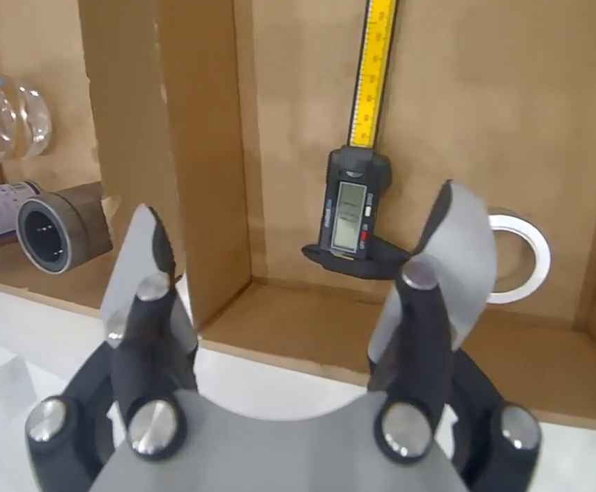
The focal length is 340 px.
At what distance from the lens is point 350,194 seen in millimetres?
182

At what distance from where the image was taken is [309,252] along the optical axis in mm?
213

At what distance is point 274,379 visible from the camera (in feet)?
0.891

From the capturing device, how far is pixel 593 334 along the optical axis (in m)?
0.176

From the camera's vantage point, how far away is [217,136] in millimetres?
184

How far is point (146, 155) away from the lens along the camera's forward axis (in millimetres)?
160

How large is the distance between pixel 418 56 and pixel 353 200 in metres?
0.081

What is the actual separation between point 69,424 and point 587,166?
8.69 inches

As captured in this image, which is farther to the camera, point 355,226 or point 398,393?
point 355,226

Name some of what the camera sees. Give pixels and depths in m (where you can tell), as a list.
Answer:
- ring [541, 260]
- caliper [377, 58]: 0.160 m

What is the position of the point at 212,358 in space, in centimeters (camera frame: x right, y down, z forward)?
(-7.1, 9.3, 28.5)

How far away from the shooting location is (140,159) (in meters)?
0.162

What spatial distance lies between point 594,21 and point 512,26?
3.4cm

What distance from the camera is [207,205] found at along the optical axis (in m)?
0.185

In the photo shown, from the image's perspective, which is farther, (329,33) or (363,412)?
(329,33)

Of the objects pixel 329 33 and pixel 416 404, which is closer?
pixel 416 404

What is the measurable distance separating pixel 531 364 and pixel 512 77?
5.41 inches

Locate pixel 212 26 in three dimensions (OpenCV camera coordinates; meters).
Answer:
(-0.046, -0.118, 0.164)
